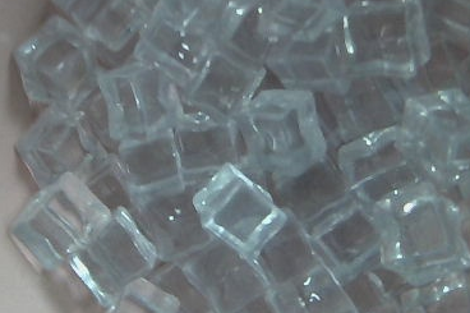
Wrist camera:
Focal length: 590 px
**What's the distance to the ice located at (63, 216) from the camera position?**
The depth is 20.4 centimeters.

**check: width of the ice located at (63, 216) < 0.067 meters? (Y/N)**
Y.

